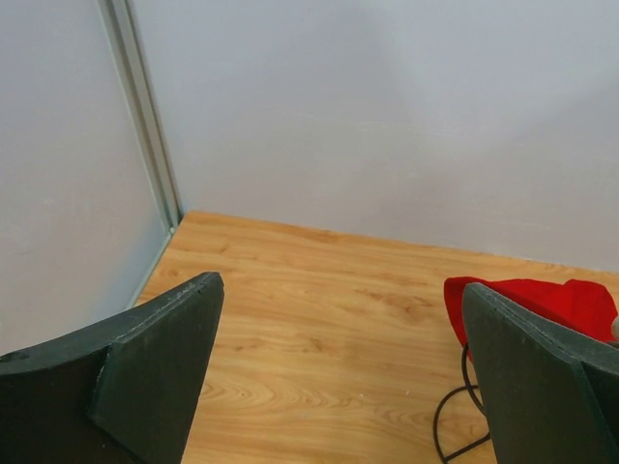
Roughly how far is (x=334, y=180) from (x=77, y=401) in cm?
65.0

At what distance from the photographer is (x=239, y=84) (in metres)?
0.62

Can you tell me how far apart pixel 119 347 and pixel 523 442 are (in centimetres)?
9.2

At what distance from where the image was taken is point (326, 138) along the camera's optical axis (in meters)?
0.65

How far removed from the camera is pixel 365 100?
597 mm

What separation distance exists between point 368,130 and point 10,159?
44.1 cm

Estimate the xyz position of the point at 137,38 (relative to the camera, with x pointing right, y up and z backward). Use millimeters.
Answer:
(-236, 268, -596)

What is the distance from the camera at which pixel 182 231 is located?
2.554 feet

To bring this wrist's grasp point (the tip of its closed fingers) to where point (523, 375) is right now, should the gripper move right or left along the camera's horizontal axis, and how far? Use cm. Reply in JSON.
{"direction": "right", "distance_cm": 3.9}

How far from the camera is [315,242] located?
0.77m

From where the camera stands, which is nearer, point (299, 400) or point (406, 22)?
point (406, 22)

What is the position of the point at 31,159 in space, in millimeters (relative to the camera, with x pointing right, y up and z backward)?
(-301, 79, -476)

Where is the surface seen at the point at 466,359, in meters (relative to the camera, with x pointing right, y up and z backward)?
(0.236, -0.191, -0.606)

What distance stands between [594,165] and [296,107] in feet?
1.50

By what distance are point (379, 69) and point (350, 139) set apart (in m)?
0.12

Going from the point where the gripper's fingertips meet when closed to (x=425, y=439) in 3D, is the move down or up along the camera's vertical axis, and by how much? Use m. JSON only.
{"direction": "down", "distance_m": 0.250}

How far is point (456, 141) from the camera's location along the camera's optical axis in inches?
24.18

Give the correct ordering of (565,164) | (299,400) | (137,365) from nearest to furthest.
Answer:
(137,365) → (299,400) → (565,164)

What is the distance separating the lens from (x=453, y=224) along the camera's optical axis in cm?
72.5

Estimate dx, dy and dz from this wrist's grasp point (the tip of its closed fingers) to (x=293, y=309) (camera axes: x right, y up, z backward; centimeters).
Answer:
(-3.6, -10.3, -51.6)

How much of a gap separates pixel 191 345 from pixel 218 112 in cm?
58.6

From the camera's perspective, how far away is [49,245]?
20.46 inches

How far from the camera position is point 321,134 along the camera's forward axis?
25.57 inches

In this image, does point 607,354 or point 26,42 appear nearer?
point 607,354

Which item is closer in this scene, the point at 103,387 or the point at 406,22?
the point at 103,387

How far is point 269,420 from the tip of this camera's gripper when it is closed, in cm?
45.8

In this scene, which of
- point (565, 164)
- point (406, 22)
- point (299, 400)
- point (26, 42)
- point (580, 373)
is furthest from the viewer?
point (565, 164)
